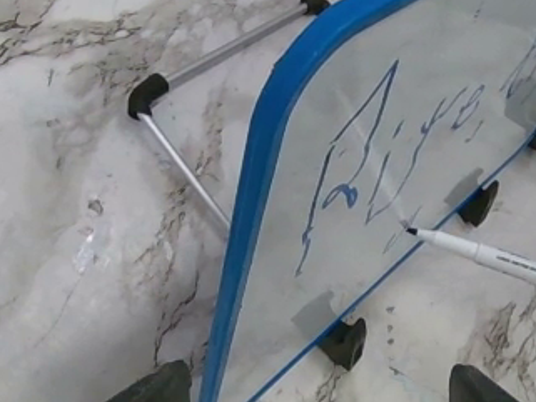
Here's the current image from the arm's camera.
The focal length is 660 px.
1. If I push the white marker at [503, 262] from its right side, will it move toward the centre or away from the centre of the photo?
toward the centre
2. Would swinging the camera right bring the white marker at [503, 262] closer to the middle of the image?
yes
